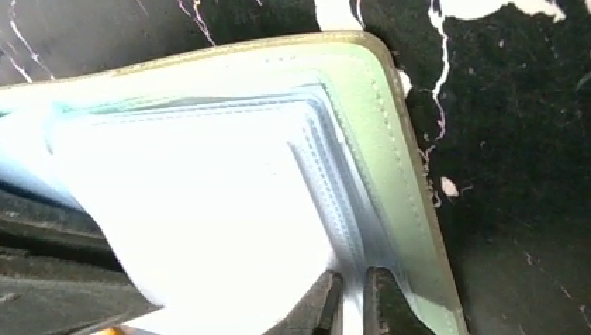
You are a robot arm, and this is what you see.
pixel column 414, row 268 depth (meters) = 0.134
lens-to-pixel column 497, row 159 distance (meters) = 0.100
measured depth of pixel column 89, row 137 (meters) = 0.143
